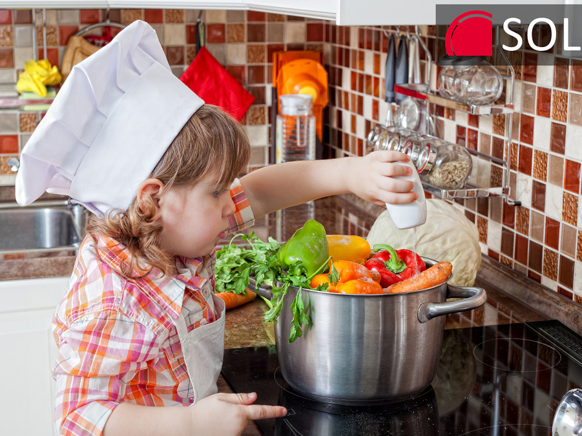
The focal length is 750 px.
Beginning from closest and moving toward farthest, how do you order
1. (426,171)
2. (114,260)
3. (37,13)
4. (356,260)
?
(114,260) → (356,260) → (426,171) → (37,13)

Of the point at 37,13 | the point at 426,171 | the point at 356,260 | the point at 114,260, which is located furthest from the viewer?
the point at 37,13

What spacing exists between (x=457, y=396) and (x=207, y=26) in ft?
5.20

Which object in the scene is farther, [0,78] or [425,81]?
[0,78]

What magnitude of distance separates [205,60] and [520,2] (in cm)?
125

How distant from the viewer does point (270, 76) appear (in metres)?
2.36

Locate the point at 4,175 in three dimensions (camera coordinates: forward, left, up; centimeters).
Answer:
(219, 84, 12)

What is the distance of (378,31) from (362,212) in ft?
1.58

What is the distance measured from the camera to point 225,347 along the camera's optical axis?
3.82 ft

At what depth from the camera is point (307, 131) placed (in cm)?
223

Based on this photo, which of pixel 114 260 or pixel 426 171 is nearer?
pixel 114 260

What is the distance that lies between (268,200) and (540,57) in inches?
21.4

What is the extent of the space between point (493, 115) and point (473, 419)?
687 millimetres

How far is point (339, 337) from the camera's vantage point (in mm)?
920

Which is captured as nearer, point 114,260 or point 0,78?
point 114,260

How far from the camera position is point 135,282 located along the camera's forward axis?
0.86 meters

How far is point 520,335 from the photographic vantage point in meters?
1.22

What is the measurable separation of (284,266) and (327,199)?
1232 mm

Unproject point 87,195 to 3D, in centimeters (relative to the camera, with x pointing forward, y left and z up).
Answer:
(86, 23, 3)

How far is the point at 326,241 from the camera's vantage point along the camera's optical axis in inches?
40.8

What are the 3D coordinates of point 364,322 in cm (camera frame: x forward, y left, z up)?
(91, -9, -13)

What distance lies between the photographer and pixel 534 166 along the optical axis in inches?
52.4

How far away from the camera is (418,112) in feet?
5.55
